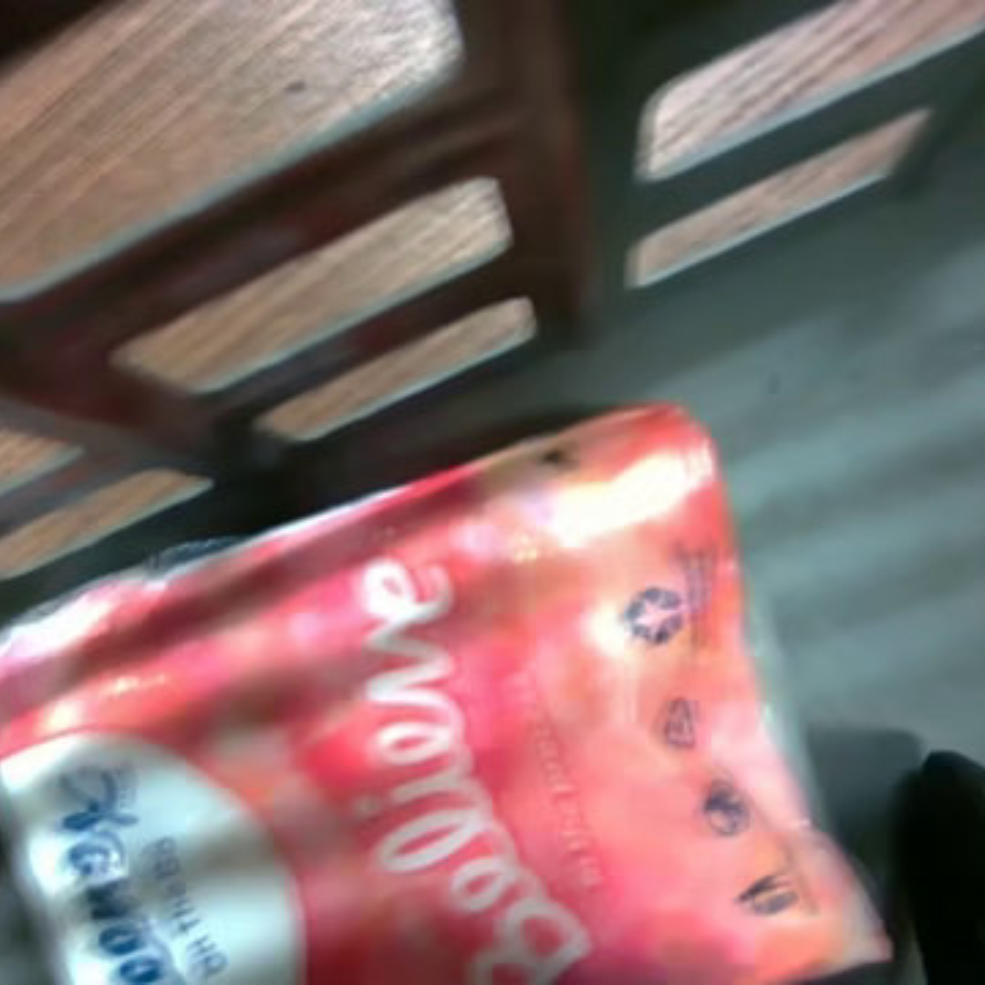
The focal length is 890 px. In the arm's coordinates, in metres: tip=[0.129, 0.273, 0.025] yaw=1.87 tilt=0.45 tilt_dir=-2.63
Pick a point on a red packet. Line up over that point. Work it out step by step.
Red packet: at (384, 756)
Where the gripper would land: (441, 808)
Offset right in the image: about -0.003 m
Offset up in the image: about 0.010 m
Image right, in the arm's axes = (cos(yaw), sin(yaw)) = (cos(1.87), sin(1.87)) = (-0.295, 0.956)
Image up, in the arm's axes = (-sin(yaw), cos(yaw)) = (-0.956, -0.295)
Move = offset right * image right + offset up * image up = -0.003 * (-0.295, 0.956) + 0.010 * (-0.956, -0.295) = (-0.009, -0.006) m
Target = tip + move = (0.129, 0.273) + (-0.009, -0.006) = (0.120, 0.267) m
Distance to move = sqrt((-0.009)^2 + (-0.006)^2) = 0.011 m
Lined up before moving (within 0.02 m)? 0.011 < 0.02, so yes
